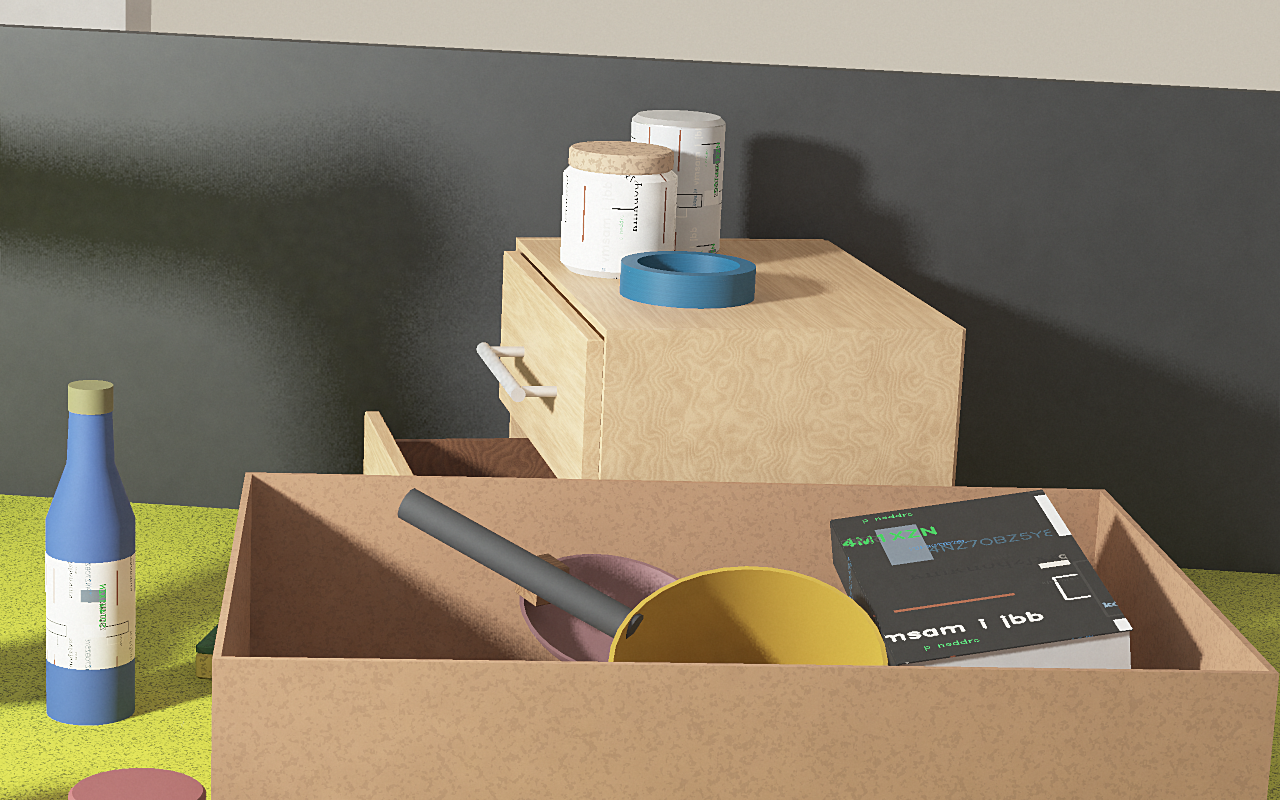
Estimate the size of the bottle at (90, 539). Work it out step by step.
Actual size ≈ 23.7 cm
Edge pixels: (90, 725), (91, 380)
Apparent size = sqrt((91 - 90)^2 + (725 - 380)^2) = 345 px
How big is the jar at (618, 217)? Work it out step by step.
Actual size ≈ 10.6 cm
Edge pixels: (616, 278), (621, 141)
Apparent size = sqrt((621 - 616)^2 + (278 - 141)^2) = 137 px
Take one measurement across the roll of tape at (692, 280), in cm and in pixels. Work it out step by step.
Actual size ≈ 9.8 cm
Edge pixels: (620, 280), (754, 280)
Apparent size = 754 - 620 = 134 px
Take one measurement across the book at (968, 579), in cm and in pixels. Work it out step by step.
Actual size ≈ 17.3 cm
Edge pixels: (840, 579), (1100, 579)
Apparent size = 1100 - 840 = 260 px
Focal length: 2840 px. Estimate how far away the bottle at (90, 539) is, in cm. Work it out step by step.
Distance = focal length * actual size / apparent size = 2840 * 23.7 / 345 = 195.1 cm
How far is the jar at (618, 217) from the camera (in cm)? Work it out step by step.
Distance = focal length * actual size / apparent size = 2840 * 10.6 / 137 = 219.7 cm
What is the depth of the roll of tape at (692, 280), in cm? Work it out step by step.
Distance = focal length * actual size / apparent size = 2840 * 9.8 / 134 = 207.7 cm
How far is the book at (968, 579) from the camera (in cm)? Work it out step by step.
Distance = focal length * actual size / apparent size = 2840 * 17.3 / 260 = 189.0 cm
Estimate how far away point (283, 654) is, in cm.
196.9
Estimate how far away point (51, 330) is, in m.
2.453
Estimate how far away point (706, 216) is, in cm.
223.3
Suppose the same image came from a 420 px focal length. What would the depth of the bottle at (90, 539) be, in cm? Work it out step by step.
Distance = focal length * actual size / apparent size = 420 * 23.7 / 345 = 28.9 cm
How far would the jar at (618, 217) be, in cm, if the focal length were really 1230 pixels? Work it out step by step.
Distance = focal length * actual size / apparent size = 1230 * 10.6 / 137 = 95.2 cm
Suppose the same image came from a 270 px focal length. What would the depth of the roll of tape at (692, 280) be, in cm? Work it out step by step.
Distance = focal length * actual size / apparent size = 270 * 9.8 / 134 = 19.7 cm
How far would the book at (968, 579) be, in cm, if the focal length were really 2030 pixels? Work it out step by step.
Distance = focal length * actual size / apparent size = 2030 * 17.3 / 260 = 135.1 cm
